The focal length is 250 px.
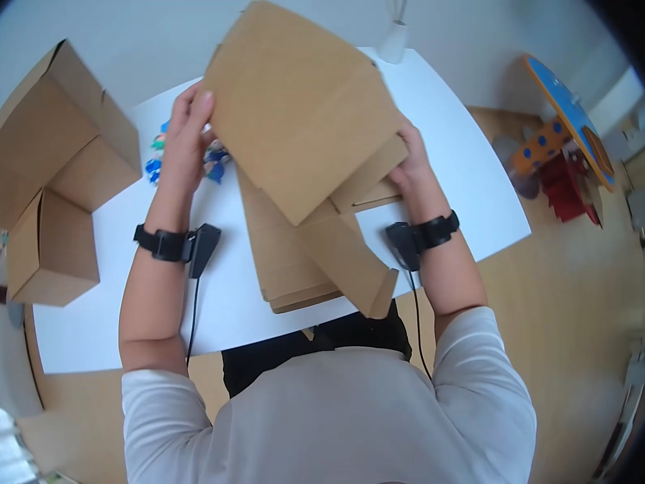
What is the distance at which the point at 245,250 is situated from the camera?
0.36 metres

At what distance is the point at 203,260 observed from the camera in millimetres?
290

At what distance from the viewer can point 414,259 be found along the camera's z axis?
335 mm

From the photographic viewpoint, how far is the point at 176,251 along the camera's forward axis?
0.26m

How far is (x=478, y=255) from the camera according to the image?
0.40 m

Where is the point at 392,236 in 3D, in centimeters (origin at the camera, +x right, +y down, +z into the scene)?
(9.7, -0.8, 33.8)

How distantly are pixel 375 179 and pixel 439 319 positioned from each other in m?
0.24

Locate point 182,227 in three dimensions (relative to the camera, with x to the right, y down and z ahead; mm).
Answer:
(-165, -19, 262)

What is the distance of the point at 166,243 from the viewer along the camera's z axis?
9.64 inches

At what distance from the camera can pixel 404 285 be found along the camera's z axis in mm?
360

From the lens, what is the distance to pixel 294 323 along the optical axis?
1.134 feet

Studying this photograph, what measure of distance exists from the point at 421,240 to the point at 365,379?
0.645ft

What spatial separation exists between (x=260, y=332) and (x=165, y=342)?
0.463 ft

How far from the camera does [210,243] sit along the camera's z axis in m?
0.29

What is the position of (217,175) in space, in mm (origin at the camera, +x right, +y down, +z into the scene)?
(-169, -110, 371)

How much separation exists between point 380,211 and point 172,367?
38.5 cm
